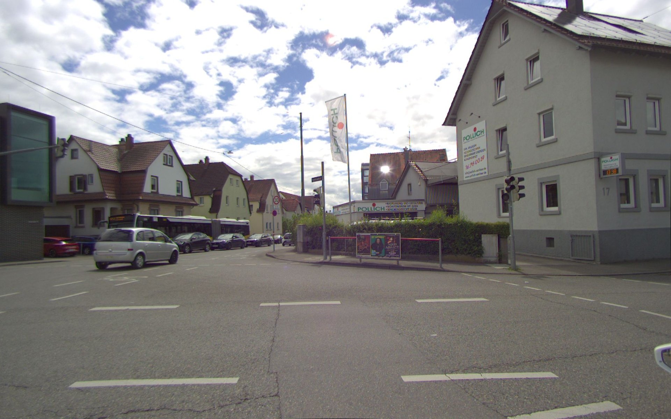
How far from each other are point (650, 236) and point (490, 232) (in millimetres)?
6990

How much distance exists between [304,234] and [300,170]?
10.7 m

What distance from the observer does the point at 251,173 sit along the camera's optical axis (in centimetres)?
6481

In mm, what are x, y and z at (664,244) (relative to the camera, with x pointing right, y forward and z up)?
(13629, 14387, -1308)

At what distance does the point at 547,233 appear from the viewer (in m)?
15.6

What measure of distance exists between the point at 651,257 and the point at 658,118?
5800mm

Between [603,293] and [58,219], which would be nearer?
[603,293]

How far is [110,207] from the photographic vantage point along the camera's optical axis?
32576 mm

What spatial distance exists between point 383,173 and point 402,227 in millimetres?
39256

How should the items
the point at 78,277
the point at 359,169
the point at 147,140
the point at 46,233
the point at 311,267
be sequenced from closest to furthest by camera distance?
the point at 78,277 → the point at 311,267 → the point at 46,233 → the point at 147,140 → the point at 359,169

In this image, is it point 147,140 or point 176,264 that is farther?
point 147,140

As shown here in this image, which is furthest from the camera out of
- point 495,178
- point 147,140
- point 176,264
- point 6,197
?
point 147,140

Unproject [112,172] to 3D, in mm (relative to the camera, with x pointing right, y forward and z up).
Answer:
(-21271, 32379, 3601)

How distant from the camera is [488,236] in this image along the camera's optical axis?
13.5m

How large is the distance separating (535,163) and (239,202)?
141 ft

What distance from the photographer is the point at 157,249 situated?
1495cm

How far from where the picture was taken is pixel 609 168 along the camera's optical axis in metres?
13.2

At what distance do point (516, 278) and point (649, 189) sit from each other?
35.3 ft

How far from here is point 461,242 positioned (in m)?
13.7

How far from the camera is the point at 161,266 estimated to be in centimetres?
1298

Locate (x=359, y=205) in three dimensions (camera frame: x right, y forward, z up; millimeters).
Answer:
(1558, 25382, 433)

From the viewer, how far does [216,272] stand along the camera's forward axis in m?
11.0

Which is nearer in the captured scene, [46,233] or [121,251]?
[121,251]
